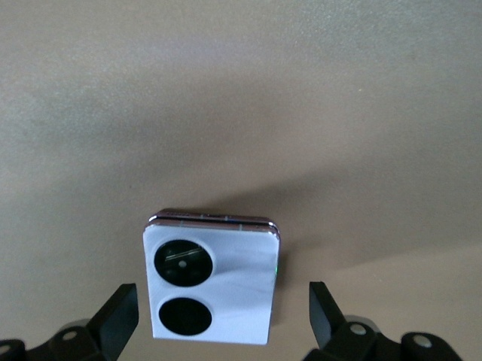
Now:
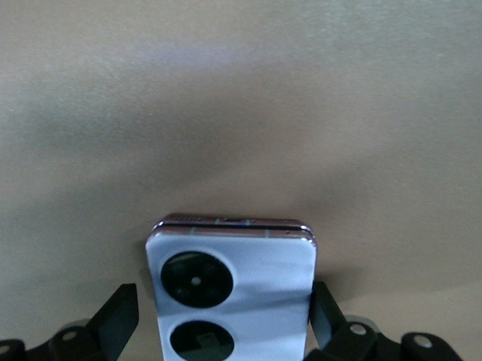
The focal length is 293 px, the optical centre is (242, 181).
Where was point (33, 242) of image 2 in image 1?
[42, 231]
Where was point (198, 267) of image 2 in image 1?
[184, 252]
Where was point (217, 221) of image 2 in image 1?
[201, 216]
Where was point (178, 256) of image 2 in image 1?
[168, 243]
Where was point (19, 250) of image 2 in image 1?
[28, 238]
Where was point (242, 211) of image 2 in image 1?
[221, 209]
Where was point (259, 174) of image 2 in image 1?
[236, 179]
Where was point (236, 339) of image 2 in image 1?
[214, 314]
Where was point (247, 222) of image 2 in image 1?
[225, 218]
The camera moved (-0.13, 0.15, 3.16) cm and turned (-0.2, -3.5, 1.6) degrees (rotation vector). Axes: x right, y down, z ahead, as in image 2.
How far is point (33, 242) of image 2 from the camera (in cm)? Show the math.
In image 1: (42, 231)
Lens distortion: small
Without the rotation = (42, 231) rotated by (0.2, 3.5, -1.6) degrees = (69, 233)
Shift in x = 69 − 33 = 36 px
Pixels from centre = 69 − 242 = -173 px
Depth = (focal length × move right − pixels from centre × move ahead) ÷ shift = (293 × (-0.13) − (-173) × 3.16) ÷ 36 = (-38.09 − (-546.68)) ÷ 36 = 508.59 ÷ 36 = 14.1 cm
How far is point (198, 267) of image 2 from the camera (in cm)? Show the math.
In image 1: (184, 252)
Lens distortion: small
Without the rotation = (184, 252) rotated by (0.2, 3.5, -1.6) degrees = (204, 252)
Shift in y = 252 − 267 = -15 px
Pixels from centre = 252 − 181 = 71 px
Depth = (focal length × move down − pixels from centre × move ahead) ÷ shift = (293 × 0.15 − 71 × 3.16) ÷ (-15) = (43.95 − 224.36) ÷ (-15) = -180.41 ÷ (-15) = 12.0 cm
